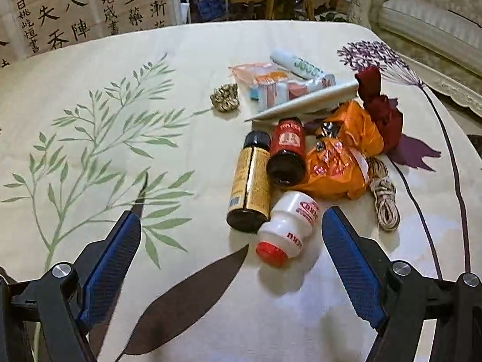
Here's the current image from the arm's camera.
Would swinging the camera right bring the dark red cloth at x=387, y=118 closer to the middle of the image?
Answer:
yes
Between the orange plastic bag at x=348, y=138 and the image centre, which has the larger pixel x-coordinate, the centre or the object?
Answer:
the object
